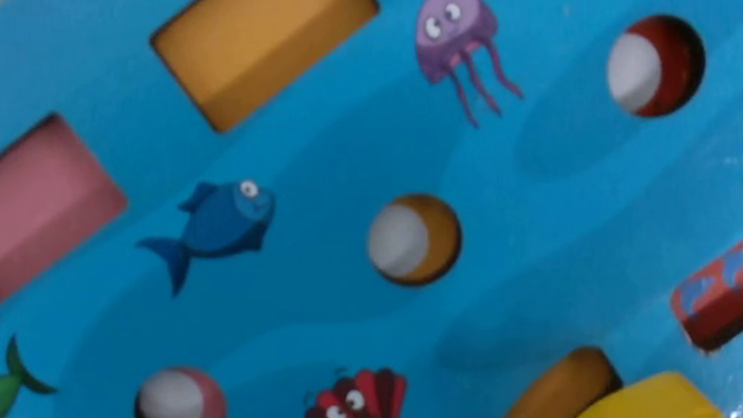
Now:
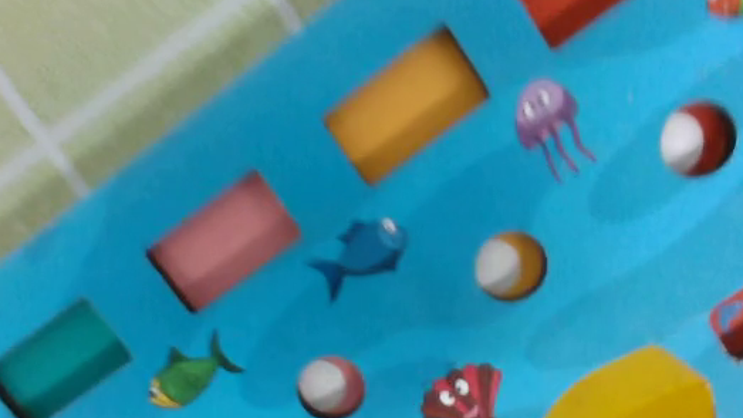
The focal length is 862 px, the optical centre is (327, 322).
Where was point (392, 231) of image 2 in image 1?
[254, 195]
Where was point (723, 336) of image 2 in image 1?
[687, 322]
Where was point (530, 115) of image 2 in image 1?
[435, 36]
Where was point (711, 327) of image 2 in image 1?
[672, 312]
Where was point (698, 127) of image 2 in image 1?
[654, 50]
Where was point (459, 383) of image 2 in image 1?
[352, 395]
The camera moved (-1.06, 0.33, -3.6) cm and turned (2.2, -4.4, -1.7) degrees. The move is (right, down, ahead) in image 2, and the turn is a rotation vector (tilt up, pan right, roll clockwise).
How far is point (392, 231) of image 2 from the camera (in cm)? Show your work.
In image 1: (254, 195)
Lens distortion: small
With the camera's turn undone = (254, 195) rotated by (-2.2, 4.4, 1.7) degrees = (324, 228)
Parallax in x = 324 - 392 = -68 px
Pixels from centre = 324 - 327 = -3 px
Depth = (focal length · move right - pixels from centre · move ahead) / parallax = (862 · (-1.06) - (-3) · (-3.6)) / (-68) = (-913.72 - 10.8) / (-68) = -924.52 / (-68) = 13.6 cm
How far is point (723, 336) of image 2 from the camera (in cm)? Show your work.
In image 1: (687, 322)
Lens distortion: small
With the camera's turn undone = (687, 322) rotated by (-2.2, 4.4, 1.7) degrees = (767, 368)
Parallax in x = 767 - 723 = 44 px
Pixels from centre = 767 - 327 = 440 px
Depth = (focal length · move right - pixels from centre · move ahead) / parallax = (862 · (-1.06) - 440 · (-3.6)) / 44 = (-913.72 - (-1584)) / 44 = 670.28 / 44 = 15.2 cm
